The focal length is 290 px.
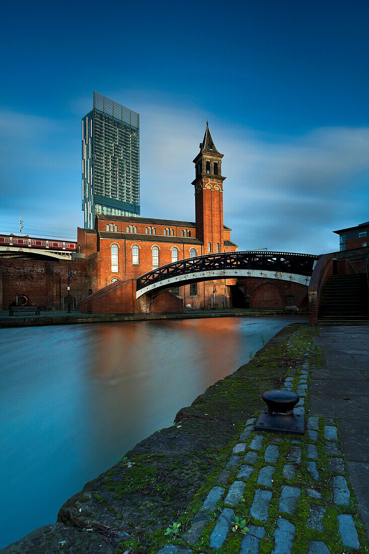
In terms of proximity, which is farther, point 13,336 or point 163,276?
point 163,276

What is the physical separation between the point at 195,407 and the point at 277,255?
56.3ft

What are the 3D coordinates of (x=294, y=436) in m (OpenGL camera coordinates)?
(0.77, -1.13, -2.04)

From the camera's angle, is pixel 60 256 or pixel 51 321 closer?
pixel 51 321

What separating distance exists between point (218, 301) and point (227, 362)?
3057cm

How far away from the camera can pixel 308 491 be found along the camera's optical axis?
1441 millimetres

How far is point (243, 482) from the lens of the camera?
1540 mm

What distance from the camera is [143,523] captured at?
1.35 m

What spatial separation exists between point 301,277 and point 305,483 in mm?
17329

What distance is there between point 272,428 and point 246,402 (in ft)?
2.86

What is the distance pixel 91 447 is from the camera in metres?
3.50

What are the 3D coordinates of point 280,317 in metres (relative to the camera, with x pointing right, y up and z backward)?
(8.75, -3.65, -26.25)

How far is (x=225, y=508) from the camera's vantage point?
4.48 ft

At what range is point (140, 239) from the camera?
36.4 meters

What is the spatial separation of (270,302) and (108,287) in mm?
19030

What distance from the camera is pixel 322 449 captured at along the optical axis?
182 cm

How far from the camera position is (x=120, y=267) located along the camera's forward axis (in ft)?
114

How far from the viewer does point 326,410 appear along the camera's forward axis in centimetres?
250

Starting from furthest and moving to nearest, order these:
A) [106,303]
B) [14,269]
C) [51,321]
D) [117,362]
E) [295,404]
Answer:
[14,269] > [106,303] > [51,321] > [117,362] > [295,404]

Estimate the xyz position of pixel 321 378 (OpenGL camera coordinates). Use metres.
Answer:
(1.65, -1.22, -3.47)

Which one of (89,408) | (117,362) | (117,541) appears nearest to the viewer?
(117,541)

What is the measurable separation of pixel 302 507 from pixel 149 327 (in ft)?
56.7

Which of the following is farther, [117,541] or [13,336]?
[13,336]
